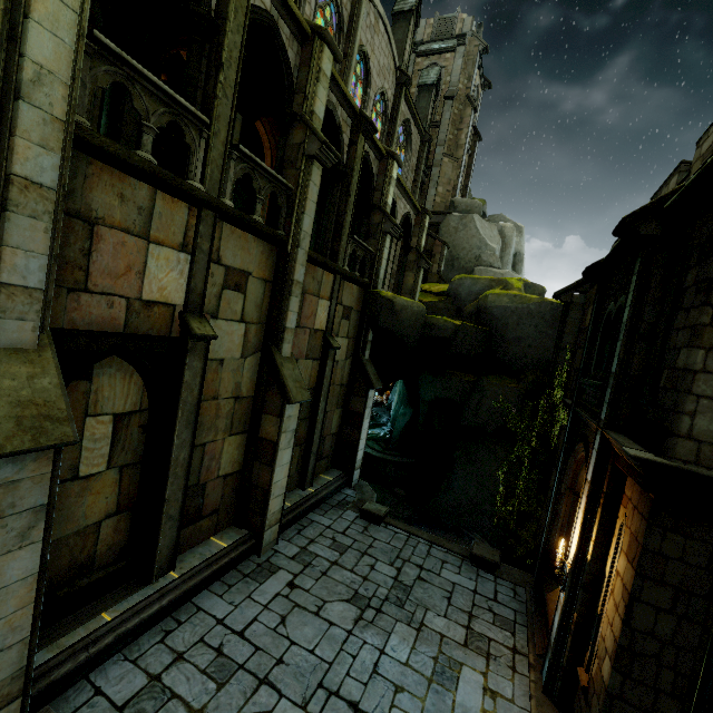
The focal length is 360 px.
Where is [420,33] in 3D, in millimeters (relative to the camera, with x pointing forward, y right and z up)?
(31141, 5596, 28173)

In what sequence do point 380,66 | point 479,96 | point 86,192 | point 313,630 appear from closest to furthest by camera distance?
point 86,192, point 313,630, point 380,66, point 479,96

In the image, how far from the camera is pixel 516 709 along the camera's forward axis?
22.6 feet

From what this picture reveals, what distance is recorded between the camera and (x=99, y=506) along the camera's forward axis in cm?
659

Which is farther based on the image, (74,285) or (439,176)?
(439,176)

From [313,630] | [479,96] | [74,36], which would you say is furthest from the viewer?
[479,96]

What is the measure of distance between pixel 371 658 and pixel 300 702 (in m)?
1.72

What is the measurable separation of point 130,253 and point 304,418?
26.1 feet

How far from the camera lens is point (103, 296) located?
5961mm

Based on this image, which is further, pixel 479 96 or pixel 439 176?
pixel 479 96

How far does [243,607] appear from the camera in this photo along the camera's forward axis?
8094 mm

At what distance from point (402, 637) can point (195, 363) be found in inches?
301

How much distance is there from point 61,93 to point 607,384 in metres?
10.2

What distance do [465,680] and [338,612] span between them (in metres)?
2.96

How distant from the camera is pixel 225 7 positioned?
7.05m

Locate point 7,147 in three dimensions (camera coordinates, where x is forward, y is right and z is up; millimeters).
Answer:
(4273, -4187, 2504)

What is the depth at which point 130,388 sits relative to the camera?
6.70m

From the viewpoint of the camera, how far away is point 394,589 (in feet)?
31.3

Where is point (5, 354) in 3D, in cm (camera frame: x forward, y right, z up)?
(452, -446, 2)

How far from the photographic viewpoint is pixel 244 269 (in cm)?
874

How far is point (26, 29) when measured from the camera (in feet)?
13.8

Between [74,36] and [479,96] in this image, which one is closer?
[74,36]

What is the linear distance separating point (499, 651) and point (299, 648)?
461 centimetres
